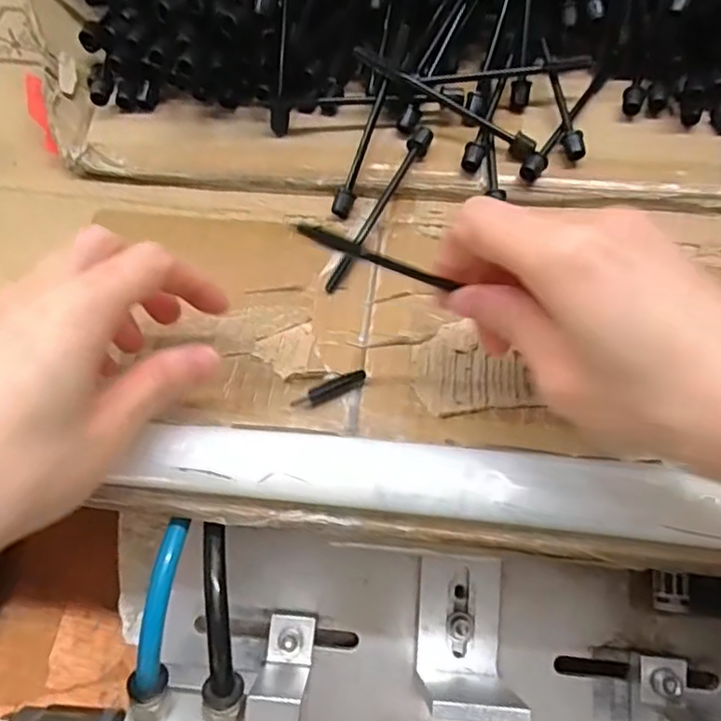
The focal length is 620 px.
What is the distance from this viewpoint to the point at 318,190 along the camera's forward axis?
1.054 feet

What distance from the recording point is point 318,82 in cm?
32.7

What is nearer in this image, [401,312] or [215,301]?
[215,301]

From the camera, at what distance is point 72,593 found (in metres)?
0.35

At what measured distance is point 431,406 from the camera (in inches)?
10.04

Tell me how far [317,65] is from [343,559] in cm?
25.0

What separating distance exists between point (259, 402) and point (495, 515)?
0.337 feet

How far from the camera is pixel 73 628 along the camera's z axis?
13.37 inches

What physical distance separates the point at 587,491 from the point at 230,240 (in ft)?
0.65

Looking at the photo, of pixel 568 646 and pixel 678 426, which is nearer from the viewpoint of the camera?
pixel 678 426

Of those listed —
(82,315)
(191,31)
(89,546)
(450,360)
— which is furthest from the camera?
(89,546)

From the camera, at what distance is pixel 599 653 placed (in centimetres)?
29.2

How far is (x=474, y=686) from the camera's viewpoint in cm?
28.0

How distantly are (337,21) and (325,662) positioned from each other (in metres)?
0.32

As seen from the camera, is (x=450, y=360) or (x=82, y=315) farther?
(x=450, y=360)

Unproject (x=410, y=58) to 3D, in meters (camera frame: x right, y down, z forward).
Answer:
(0.026, -0.156, 0.323)

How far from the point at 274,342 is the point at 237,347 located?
1.6cm

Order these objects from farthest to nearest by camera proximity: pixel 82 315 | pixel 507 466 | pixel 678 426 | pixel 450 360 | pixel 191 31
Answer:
pixel 191 31 > pixel 450 360 > pixel 507 466 > pixel 82 315 > pixel 678 426

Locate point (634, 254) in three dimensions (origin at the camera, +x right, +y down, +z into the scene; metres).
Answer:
(0.075, -0.029, 0.171)

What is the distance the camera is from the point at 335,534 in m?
0.23

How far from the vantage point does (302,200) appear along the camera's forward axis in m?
0.32

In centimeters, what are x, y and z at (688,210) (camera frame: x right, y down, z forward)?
(16.1, -7.4, 30.7)

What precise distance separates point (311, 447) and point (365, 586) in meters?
0.10
